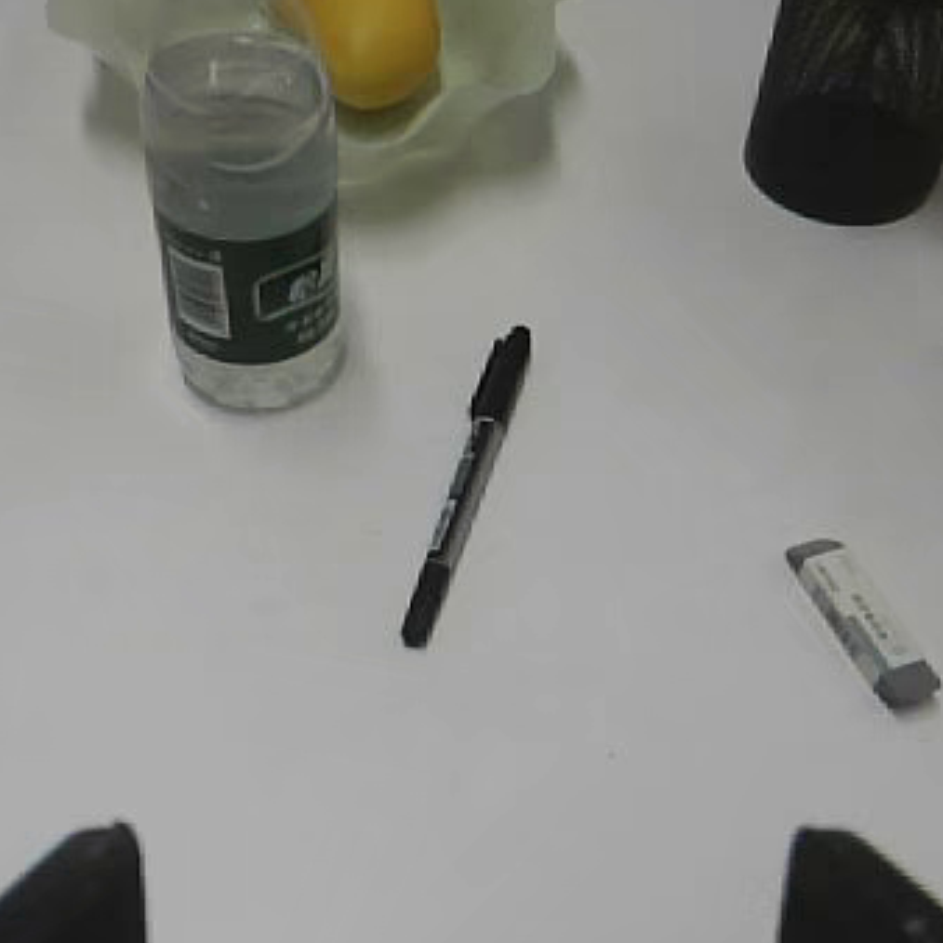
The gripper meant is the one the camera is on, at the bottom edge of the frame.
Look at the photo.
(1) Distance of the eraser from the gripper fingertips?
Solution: 0.325 metres
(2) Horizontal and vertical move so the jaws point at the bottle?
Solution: left 0.060 metres; up 0.011 metres
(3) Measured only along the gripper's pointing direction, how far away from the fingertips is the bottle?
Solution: 0.324 metres
